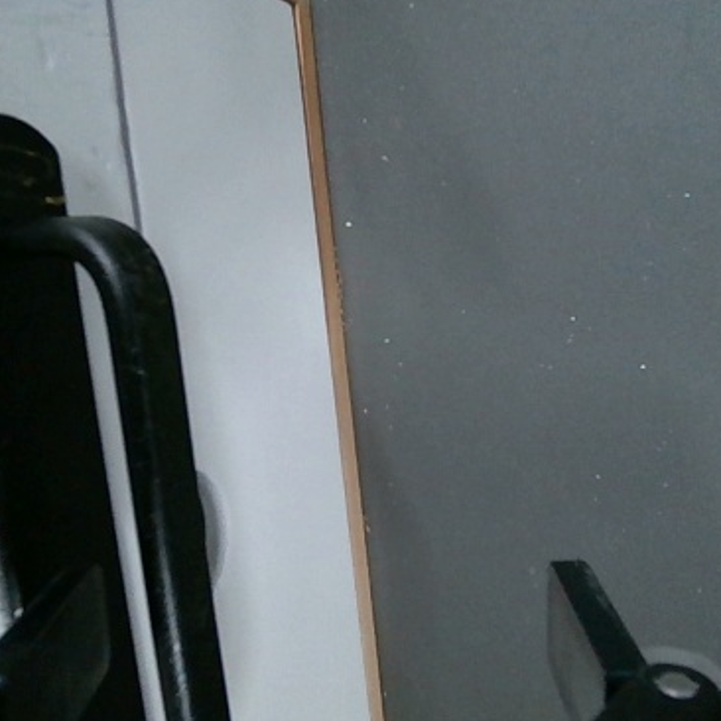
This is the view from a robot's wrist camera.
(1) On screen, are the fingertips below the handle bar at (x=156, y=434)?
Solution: Yes.
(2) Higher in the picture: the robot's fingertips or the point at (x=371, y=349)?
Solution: The point at (x=371, y=349).
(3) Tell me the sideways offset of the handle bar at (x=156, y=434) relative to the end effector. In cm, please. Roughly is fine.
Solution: Left 3 cm.
